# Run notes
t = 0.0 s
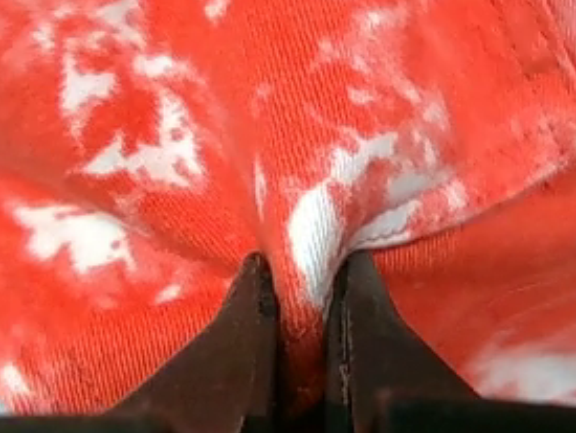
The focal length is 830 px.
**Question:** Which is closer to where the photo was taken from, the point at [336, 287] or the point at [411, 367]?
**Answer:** The point at [411, 367]

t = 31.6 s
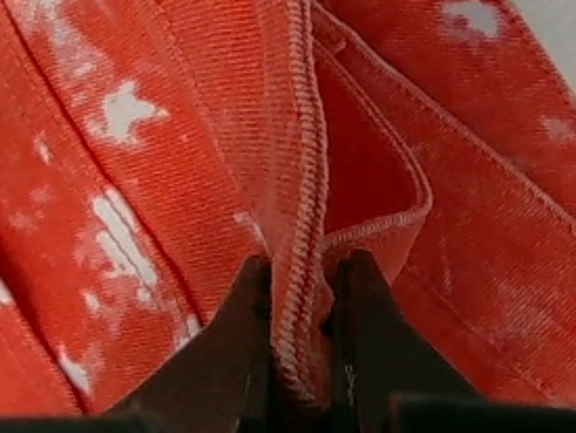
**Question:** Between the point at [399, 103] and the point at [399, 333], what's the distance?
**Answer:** 0.097m

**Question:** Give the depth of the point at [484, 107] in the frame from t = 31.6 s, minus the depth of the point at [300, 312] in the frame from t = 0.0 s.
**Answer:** 0.072m

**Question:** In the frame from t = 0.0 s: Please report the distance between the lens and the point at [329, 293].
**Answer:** 0.122m

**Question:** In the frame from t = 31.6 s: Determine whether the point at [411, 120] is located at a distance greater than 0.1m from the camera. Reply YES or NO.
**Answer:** YES

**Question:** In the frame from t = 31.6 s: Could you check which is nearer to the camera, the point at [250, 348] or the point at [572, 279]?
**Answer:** The point at [250, 348]

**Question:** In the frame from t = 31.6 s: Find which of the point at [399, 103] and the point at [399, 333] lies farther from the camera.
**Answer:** The point at [399, 103]

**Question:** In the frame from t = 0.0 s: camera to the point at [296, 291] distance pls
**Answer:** 0.123m

